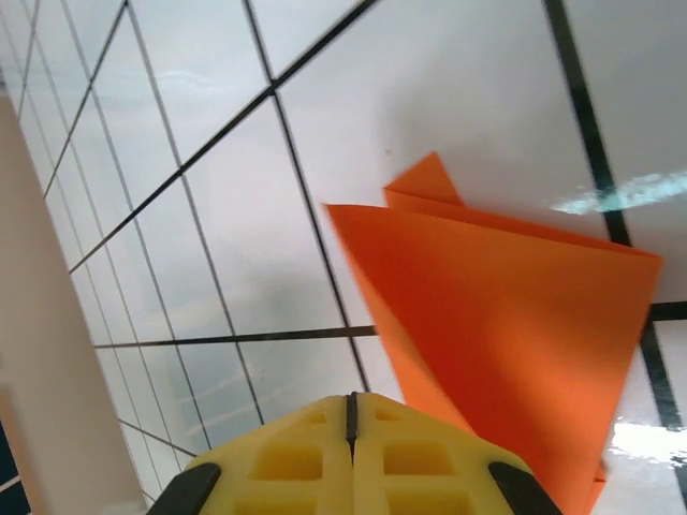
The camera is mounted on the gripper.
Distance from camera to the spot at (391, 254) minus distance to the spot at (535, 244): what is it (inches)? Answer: around 0.9 inches
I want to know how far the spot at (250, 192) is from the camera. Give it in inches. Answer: around 7.6 inches
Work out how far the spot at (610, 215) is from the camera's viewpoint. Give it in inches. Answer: around 3.7 inches
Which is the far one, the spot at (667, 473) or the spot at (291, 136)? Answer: the spot at (291, 136)
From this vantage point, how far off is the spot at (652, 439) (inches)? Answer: around 3.9 inches
